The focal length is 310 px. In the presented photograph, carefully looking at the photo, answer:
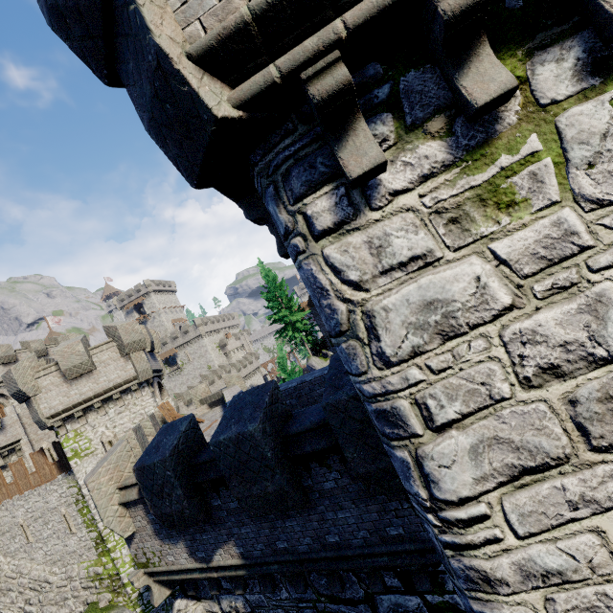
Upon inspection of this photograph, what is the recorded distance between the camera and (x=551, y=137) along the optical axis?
229cm

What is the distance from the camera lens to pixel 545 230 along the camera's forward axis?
2320 millimetres

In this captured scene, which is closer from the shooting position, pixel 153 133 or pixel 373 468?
pixel 153 133

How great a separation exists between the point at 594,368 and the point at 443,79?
249 centimetres

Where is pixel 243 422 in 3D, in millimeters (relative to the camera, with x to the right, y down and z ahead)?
(-1251, 2321, 6113)

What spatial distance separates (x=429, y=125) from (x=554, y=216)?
1174 millimetres

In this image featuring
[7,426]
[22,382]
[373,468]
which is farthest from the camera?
[7,426]

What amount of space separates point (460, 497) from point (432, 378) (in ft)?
3.29

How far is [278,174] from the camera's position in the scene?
272cm

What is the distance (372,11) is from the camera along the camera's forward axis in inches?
82.6

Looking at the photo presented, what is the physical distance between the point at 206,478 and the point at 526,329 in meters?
7.19

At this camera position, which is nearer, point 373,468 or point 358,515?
point 373,468

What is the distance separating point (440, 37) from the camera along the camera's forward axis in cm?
220

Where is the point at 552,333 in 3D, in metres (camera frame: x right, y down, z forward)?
(1.88, 0.21, 2.34)

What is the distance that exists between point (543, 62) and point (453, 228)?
4.38ft

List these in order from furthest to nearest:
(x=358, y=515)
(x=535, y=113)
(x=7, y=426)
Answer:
(x=7, y=426)
(x=358, y=515)
(x=535, y=113)

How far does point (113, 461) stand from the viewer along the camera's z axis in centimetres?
880

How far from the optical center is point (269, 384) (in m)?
6.76

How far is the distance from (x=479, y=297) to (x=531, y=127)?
1.32m

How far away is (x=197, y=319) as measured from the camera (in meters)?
67.2

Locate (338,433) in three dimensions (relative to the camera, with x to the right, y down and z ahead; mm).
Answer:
(528, 2088, 5043)

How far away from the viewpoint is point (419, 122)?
8.03 ft
